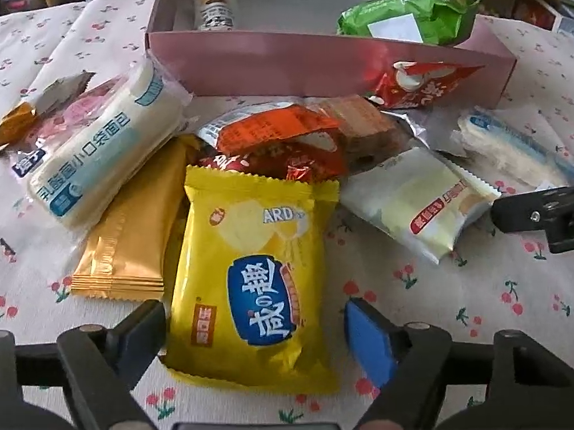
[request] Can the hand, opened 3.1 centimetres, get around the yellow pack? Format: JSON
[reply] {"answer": false}
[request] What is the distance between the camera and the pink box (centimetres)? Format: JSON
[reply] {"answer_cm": 23.4}
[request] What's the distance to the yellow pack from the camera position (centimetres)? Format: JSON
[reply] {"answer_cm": 14.3}
